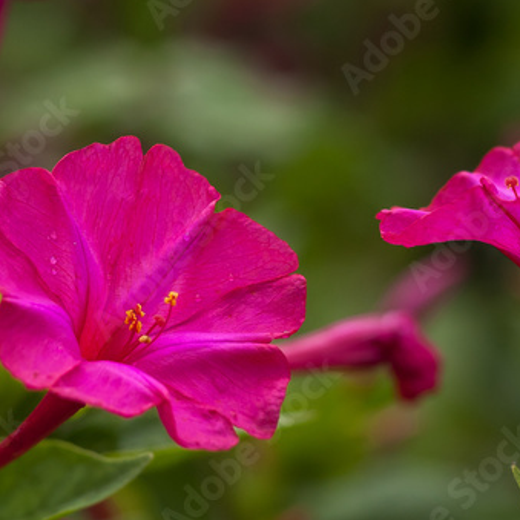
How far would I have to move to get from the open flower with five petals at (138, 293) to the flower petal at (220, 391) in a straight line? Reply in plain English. Going straight from the open flower with five petals at (138, 293) to the flower petal at (220, 391) covers 1.3 centimetres.
